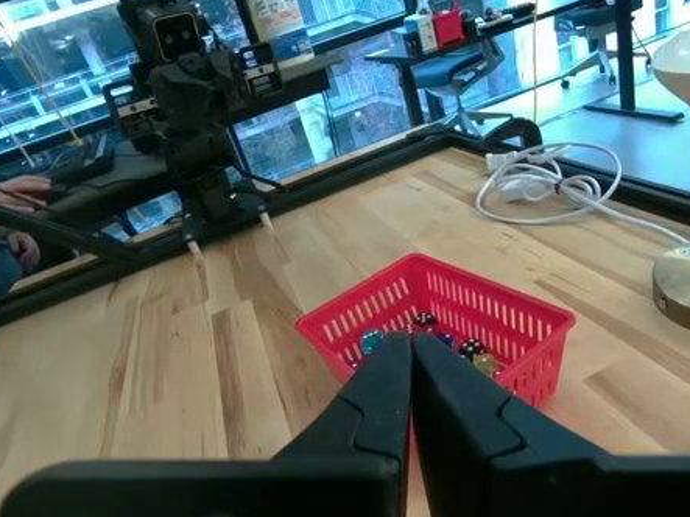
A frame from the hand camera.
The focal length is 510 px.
The range from the camera to pixel (x=575, y=131) is 10.5 feet.
Between pixel (x=77, y=21) and pixel (x=555, y=39), the more distant from the lens is pixel (x=555, y=39).
Pixel (x=158, y=232) lies at roughly 2.6 feet from the camera.
